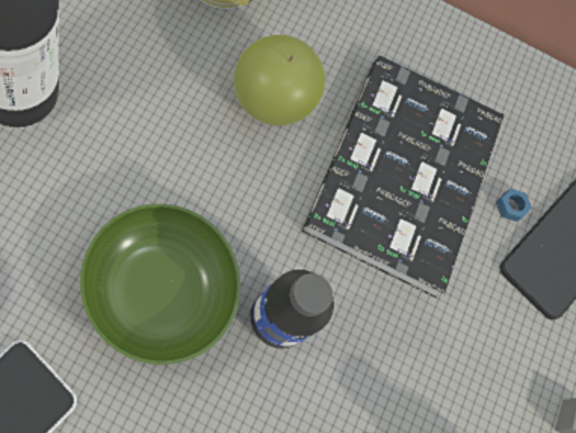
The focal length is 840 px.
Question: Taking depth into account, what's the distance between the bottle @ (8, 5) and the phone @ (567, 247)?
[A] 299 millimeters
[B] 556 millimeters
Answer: [B]

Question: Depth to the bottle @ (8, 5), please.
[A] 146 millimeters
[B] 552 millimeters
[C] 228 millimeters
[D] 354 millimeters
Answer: [B]

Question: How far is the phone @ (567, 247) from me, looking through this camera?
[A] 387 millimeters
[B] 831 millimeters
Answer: [B]

